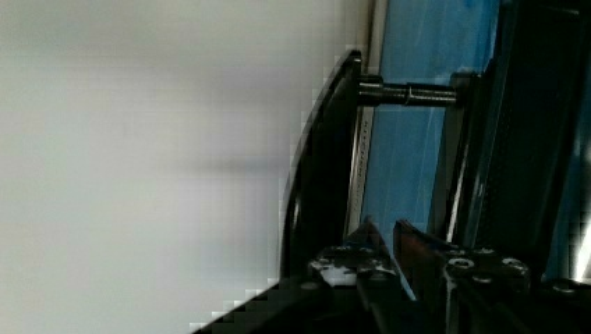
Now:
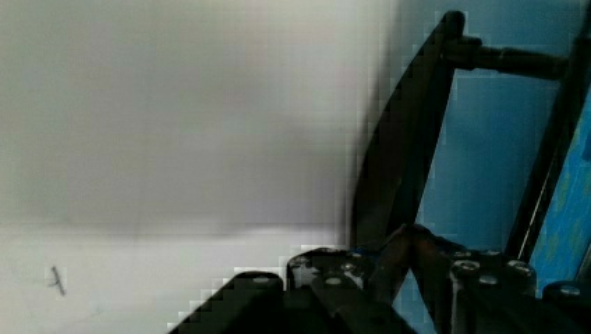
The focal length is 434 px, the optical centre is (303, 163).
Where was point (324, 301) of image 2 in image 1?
on the gripper
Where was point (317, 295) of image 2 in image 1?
on the gripper
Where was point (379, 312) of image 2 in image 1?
on the gripper
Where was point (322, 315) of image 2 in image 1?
on the gripper
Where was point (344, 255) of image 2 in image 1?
on the gripper
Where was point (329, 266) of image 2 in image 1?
on the gripper
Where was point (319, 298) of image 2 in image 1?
on the gripper
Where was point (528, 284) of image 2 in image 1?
on the gripper
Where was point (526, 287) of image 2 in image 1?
on the gripper
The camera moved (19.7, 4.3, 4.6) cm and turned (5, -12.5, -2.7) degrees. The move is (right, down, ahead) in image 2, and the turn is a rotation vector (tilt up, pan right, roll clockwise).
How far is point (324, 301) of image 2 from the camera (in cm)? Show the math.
In image 1: it moves with the camera, so can't triangulate
Depth by eye ≈ 9.5 cm
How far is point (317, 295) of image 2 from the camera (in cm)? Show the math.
In image 1: it moves with the camera, so can't triangulate
Depth by eye ≈ 10.1 cm
